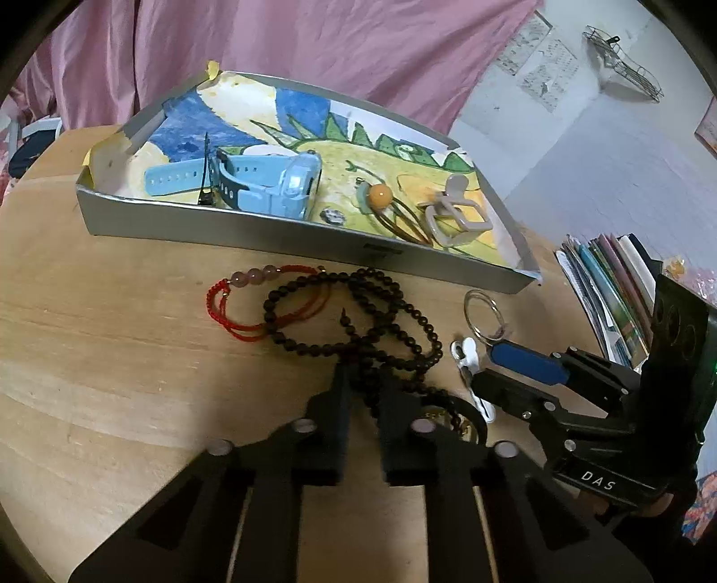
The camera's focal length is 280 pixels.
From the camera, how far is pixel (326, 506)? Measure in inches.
3.7 inches
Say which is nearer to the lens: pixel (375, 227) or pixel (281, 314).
pixel (281, 314)
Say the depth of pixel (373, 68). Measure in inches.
20.2 inches
